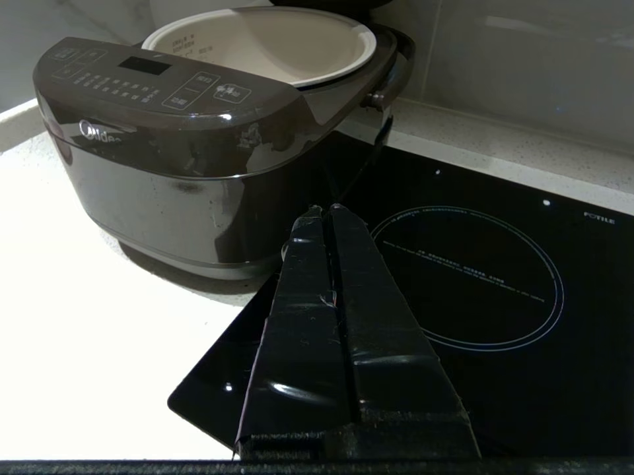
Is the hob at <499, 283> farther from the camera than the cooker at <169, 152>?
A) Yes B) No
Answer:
A
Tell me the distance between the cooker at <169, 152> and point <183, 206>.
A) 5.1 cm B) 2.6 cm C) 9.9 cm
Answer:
A
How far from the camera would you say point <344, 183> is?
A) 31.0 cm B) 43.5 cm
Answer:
B
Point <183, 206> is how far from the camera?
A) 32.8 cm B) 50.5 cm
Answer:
A
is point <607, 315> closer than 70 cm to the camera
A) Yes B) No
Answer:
A
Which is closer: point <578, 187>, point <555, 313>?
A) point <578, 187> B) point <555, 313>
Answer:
B
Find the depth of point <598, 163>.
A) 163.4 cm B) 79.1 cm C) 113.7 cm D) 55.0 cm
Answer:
D
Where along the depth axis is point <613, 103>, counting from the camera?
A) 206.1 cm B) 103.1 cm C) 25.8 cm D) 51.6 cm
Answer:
D
